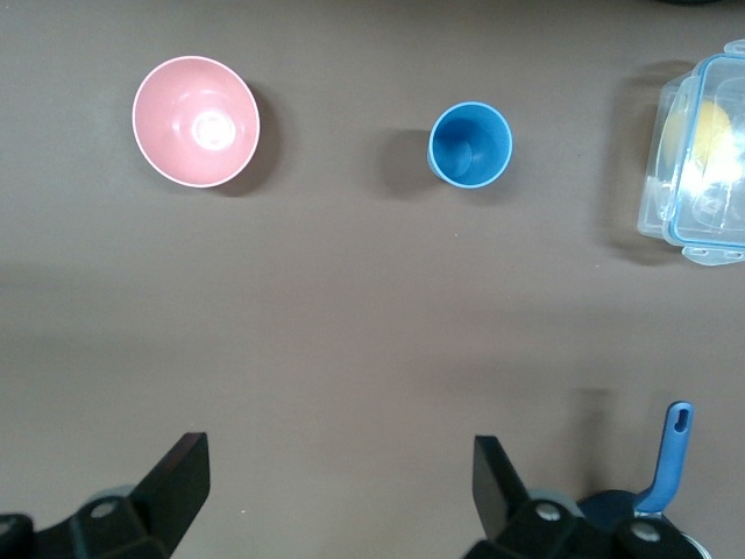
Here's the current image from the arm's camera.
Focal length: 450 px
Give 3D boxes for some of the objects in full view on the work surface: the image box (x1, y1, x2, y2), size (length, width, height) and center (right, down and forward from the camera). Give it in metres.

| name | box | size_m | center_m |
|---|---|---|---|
| pink bowl | [133, 56, 260, 187] | [0.133, 0.129, 0.050] | [-0.194, -0.175, 0.513] |
| blue cup | [427, 101, 512, 189] | [0.081, 0.070, 0.097] | [0.105, -0.145, 0.505] |

